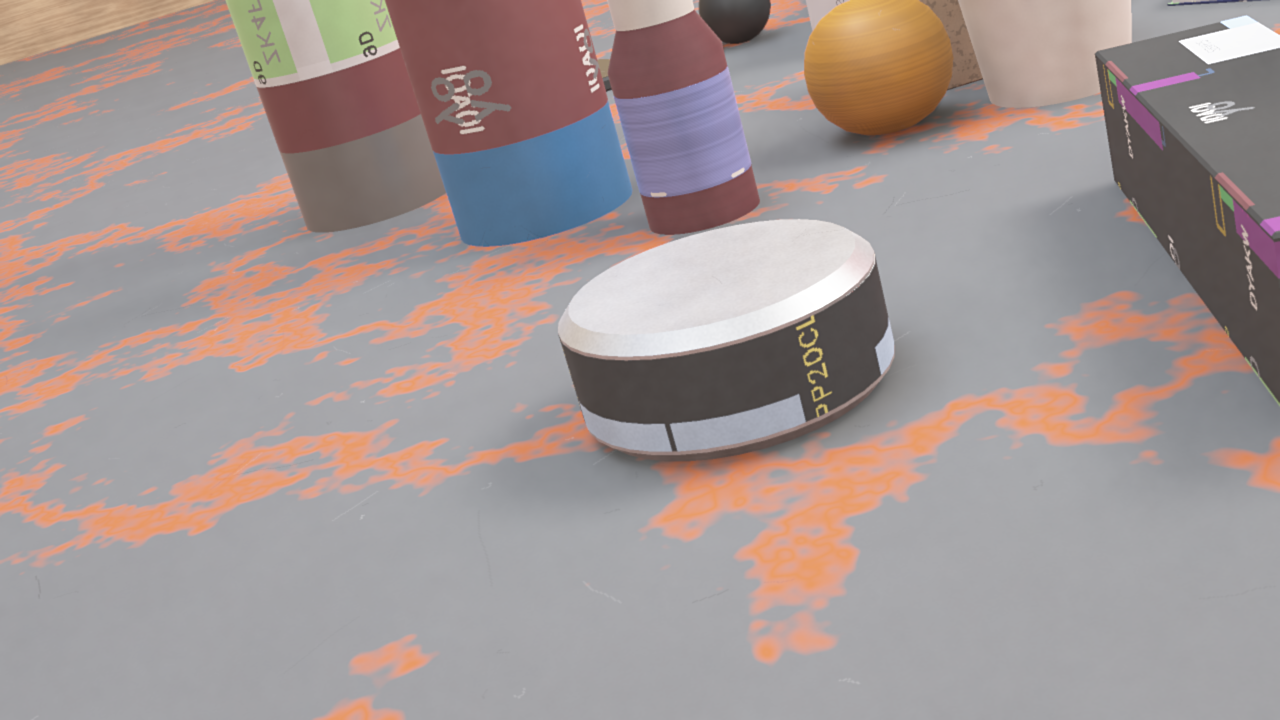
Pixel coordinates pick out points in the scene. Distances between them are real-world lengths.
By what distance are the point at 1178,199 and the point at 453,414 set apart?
211 mm

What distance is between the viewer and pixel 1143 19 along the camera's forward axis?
68.4 centimetres

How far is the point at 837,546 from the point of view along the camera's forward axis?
316 mm

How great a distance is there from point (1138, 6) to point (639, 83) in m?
0.299

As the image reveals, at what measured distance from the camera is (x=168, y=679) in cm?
33.9

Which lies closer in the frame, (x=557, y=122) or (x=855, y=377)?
(x=855, y=377)

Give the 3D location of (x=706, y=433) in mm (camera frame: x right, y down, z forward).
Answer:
(16, 18, 364)

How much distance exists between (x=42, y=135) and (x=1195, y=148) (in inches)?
50.23

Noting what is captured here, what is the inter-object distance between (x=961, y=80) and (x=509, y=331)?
0.861 feet

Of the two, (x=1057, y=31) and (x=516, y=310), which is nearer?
(x=516, y=310)

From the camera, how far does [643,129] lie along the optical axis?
21.55 inches

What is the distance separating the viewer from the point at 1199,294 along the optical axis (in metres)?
0.382

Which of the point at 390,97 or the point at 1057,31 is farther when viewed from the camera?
the point at 390,97

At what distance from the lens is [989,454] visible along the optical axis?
13.22 inches

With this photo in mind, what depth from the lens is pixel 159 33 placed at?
227.2 cm

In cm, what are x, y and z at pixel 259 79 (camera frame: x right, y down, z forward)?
(-17.7, -13.0, 70.0)

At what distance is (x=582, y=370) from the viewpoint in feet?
1.246
